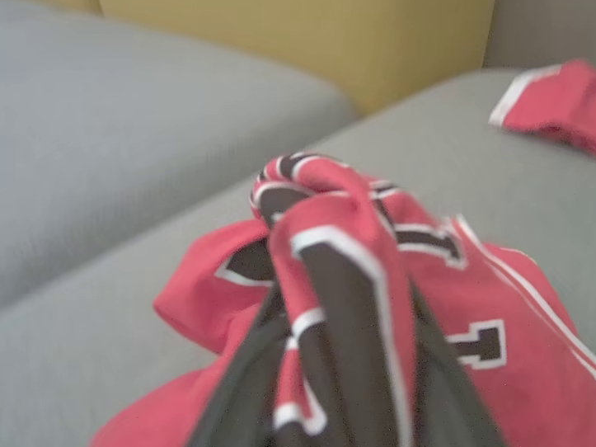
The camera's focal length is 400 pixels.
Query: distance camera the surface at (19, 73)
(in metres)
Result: around 0.663 metres
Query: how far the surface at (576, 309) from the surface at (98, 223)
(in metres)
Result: around 0.429 metres
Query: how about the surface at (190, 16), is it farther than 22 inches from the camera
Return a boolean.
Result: true
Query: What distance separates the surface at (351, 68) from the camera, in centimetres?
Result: around 68.7 centimetres
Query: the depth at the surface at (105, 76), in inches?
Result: around 23.9 inches
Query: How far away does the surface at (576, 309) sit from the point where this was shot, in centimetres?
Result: around 19.6 centimetres
